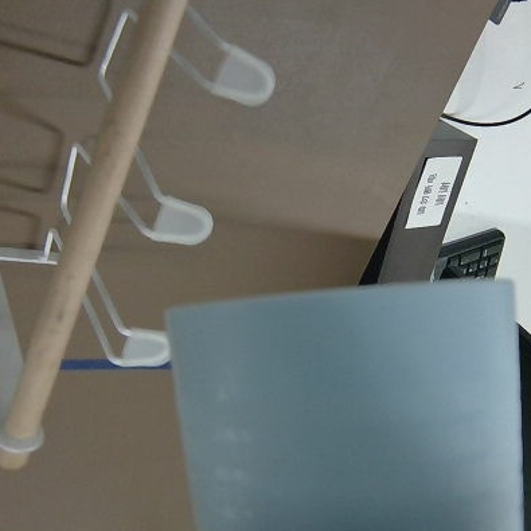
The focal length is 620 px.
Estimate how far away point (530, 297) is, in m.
0.974
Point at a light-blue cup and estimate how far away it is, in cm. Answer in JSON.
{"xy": [351, 416], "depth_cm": 10.0}
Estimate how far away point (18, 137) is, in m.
0.369
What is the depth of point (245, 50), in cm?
41.5
